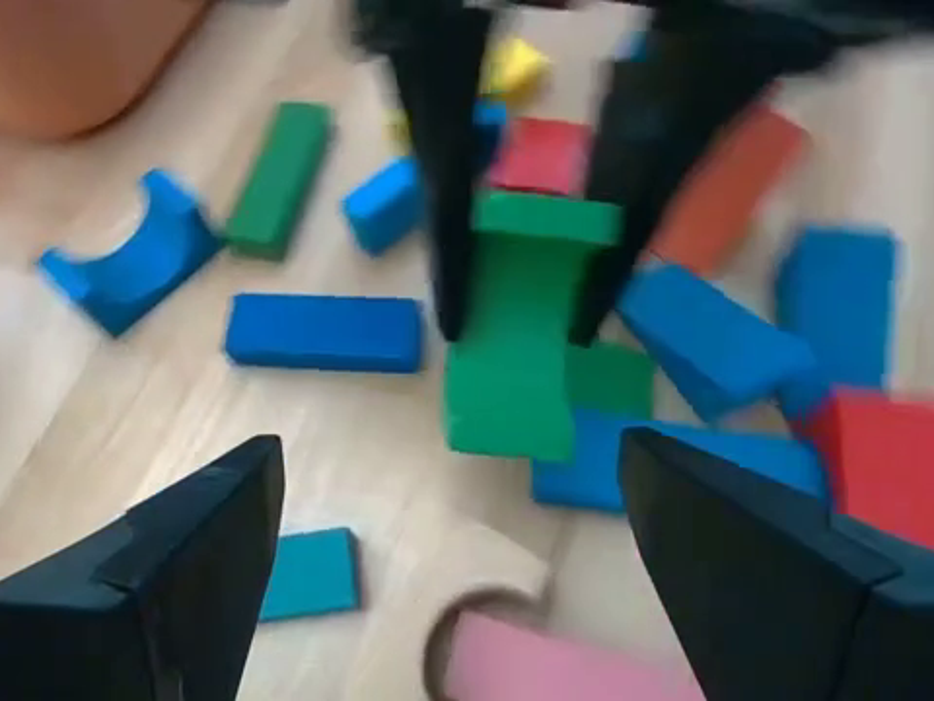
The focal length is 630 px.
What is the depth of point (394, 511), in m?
0.211
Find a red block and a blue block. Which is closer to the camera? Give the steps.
Red block: pixel (884, 437), depth ≈ 17.6 cm
Blue block: pixel (357, 333), depth ≈ 22.6 cm
Comparison: 17.6 < 22.6
Closer: red block
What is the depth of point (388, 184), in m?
0.240
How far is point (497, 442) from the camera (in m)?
0.154
